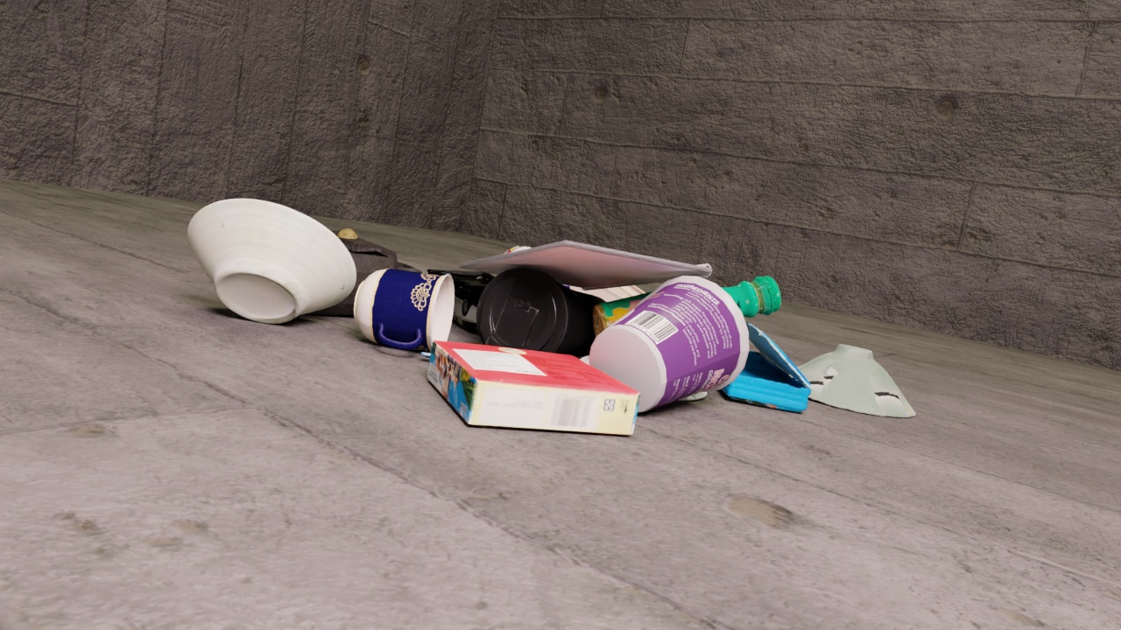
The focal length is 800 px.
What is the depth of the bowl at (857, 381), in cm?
102.0
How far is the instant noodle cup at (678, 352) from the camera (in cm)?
77.4
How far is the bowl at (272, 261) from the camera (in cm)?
84.2
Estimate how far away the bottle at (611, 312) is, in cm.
90.8
